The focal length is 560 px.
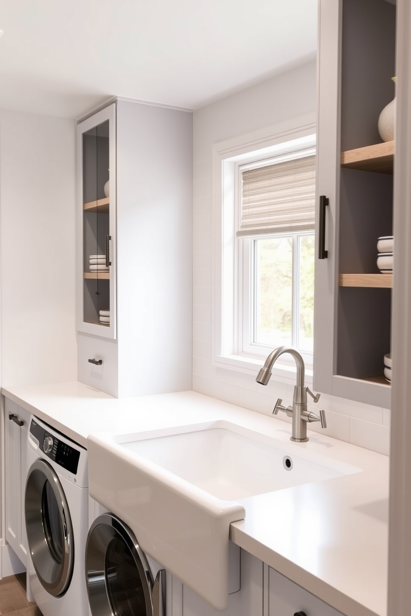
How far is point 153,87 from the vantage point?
2.69m

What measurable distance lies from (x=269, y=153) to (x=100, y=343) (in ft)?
4.37

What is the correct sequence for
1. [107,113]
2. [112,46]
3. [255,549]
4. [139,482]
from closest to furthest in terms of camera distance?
1. [255,549]
2. [139,482]
3. [112,46]
4. [107,113]

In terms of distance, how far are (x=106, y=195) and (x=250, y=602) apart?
83.9 inches

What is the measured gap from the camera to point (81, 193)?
126 inches

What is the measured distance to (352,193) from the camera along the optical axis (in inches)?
57.7

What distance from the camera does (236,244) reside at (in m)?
2.87

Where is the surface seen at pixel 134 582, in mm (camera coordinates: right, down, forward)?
(-239, 928, 1907)

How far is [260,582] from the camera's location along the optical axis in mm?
1380

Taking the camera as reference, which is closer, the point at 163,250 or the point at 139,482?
the point at 139,482

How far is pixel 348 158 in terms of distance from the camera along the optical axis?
1434 millimetres

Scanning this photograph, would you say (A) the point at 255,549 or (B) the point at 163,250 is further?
(B) the point at 163,250

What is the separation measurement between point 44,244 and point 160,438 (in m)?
1.45

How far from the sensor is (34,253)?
10.3 feet

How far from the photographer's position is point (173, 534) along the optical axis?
5.13 ft

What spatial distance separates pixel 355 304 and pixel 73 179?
2.24 meters

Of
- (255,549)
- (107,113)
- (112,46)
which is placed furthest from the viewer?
(107,113)

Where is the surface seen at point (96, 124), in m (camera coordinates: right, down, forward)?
(-0.58, -0.98, 2.99)

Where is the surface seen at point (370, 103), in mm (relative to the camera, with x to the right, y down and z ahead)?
(427, -531, 1464)

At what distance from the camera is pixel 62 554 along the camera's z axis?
91.7 inches

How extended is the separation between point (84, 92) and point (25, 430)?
170 centimetres

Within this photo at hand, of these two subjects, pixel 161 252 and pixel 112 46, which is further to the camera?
pixel 161 252

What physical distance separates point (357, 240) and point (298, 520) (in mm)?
732
